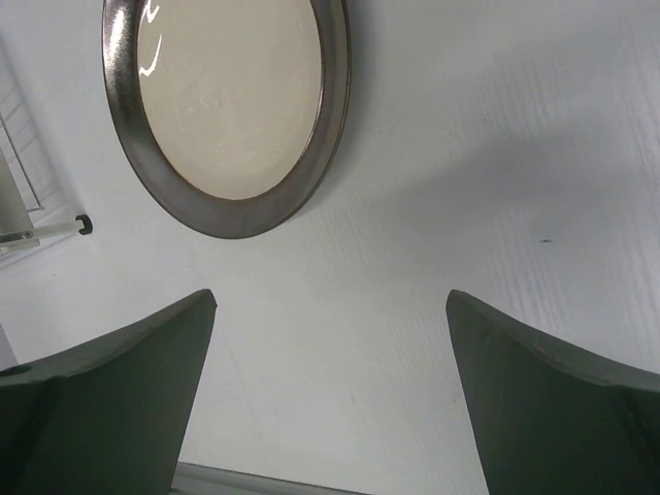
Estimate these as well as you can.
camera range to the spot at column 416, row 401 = 11 inches
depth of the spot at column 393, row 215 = 10 inches
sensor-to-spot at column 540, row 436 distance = 3 inches
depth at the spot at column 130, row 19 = 12 inches
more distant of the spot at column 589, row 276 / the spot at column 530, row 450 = the spot at column 589, row 276
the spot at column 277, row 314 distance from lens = 13 inches
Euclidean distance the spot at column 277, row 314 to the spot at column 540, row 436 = 10 inches
